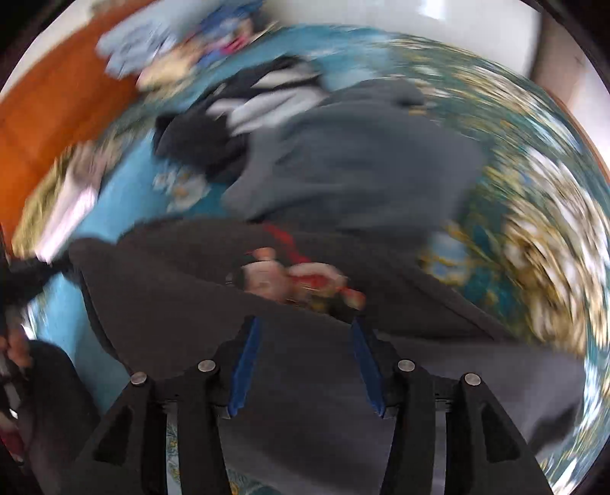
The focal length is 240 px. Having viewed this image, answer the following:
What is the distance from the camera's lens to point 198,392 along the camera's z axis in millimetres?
61

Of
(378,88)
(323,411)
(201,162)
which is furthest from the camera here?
(201,162)

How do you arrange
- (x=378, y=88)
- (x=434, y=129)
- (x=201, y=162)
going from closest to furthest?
(x=434, y=129) < (x=378, y=88) < (x=201, y=162)

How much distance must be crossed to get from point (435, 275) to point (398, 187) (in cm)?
9.7

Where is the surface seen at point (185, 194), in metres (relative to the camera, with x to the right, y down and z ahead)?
(-0.187, -0.108, 0.324)

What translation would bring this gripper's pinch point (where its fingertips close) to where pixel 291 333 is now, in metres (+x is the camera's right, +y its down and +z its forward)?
(-0.009, 0.008, 0.017)

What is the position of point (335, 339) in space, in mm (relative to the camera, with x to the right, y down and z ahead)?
(19, 48, 143)

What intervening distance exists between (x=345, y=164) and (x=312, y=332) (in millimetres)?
152

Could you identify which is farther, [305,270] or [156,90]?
[156,90]

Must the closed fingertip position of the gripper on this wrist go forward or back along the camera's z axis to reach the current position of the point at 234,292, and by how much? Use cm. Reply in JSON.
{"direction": "forward", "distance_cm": 3.7}

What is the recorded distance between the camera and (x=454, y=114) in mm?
322

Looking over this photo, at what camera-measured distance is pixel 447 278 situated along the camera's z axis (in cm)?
21.2

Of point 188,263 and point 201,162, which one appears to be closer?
point 188,263

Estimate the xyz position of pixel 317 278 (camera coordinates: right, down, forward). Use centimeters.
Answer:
(1.1, 1.2, 19.1)

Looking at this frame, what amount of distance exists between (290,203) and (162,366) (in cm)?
18.6

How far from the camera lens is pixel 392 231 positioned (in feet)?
0.671

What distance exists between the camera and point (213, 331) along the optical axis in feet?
0.487

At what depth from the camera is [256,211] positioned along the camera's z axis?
0.246 m

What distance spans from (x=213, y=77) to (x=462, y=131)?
2.548 ft

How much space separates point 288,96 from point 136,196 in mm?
333

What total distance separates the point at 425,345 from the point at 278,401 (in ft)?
0.365

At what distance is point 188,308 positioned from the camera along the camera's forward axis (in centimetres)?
15.9

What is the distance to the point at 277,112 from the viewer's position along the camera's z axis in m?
0.323

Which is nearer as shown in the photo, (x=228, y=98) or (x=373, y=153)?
(x=373, y=153)

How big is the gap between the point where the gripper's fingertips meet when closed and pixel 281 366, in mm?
31

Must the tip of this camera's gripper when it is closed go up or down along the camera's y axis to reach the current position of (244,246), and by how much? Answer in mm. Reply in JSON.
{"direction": "up", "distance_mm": 52}

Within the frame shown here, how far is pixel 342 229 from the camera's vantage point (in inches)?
8.38
